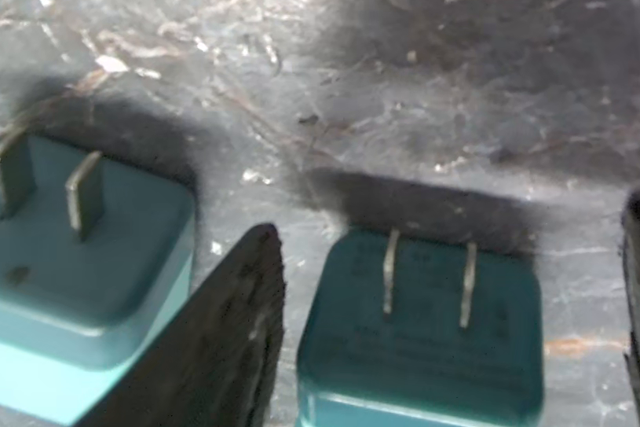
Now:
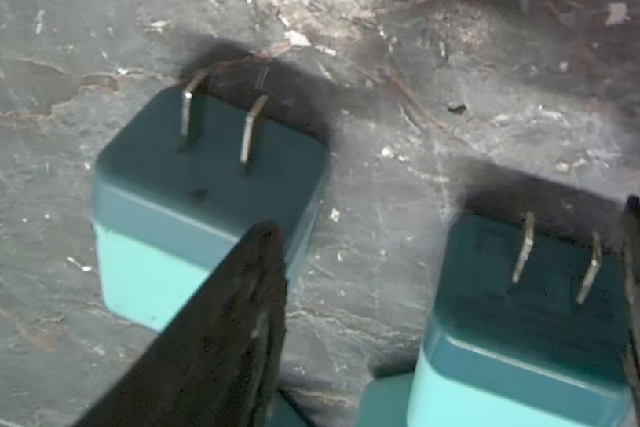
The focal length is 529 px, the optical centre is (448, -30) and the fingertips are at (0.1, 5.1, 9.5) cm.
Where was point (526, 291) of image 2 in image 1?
[406, 319]
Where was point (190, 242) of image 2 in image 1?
[19, 329]
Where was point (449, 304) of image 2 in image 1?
[315, 350]
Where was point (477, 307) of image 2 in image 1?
[345, 349]
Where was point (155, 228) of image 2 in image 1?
out of view
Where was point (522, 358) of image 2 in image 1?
[402, 402]
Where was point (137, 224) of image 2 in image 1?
out of view
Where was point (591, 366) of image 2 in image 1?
[482, 401]
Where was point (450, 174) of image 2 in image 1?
[323, 192]
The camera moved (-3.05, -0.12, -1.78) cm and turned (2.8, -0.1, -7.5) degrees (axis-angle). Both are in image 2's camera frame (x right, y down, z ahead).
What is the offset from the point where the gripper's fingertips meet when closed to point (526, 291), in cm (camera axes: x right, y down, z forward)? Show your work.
Match in image 1: (406, 319)
Lens distortion: small
With the camera's turn undone = (406, 319) rotated by (-2.8, 0.1, 7.5) degrees = (357, 348)
Disparity in x = 357 - 526 = -169 px
Pixels from centre = 357 - 448 = -91 px
Depth = (focal length * move right - pixels from centre * move ahead) / disparity = (529 * (-3.05) - (-91) * (-1.78)) / (-169) = (-1613.45 - 161.98) / (-169) = -1775.43 / (-169) = 10.5 cm
Right of the camera ≈ 1.6 cm
Down from the camera ≈ 6.0 cm
From the fingertips = (right, down, depth) - fingertips = (1.6, 6.0, 10.5) - (0.1, 5.1, 9.5) = (1.5, 0.9, 1.0) cm
Is that point where the fingertips would close? maybe
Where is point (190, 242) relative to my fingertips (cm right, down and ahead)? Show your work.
Match in image 1: (19, 329)
Lens distortion: small
With the camera's turn undone = (19, 329) rotated by (-2.8, 0.1, 7.5) degrees = (-40, 305)
Disparity in x = -40 - 190 = -230 px
Pixels from centre = -40 - 448 = -488 px
Depth = (focal length * move right - pixels from centre * move ahead) / disparity = (529 * (-3.05) - (-488) * (-1.78)) / (-230) = (-1613.45 - 868.64) / (-230) = -2482.09 / (-230) = 10.8 cm
Right of the camera ≈ -5.3 cm
Down from the camera ≈ 5.2 cm
From the fingertips = (right, down, depth) - fingertips = (-5.3, 5.2, 10.8) - (0.1, 5.1, 9.5) = (-5.4, 0.1, 1.3) cm
Is that point where the fingertips would close? no
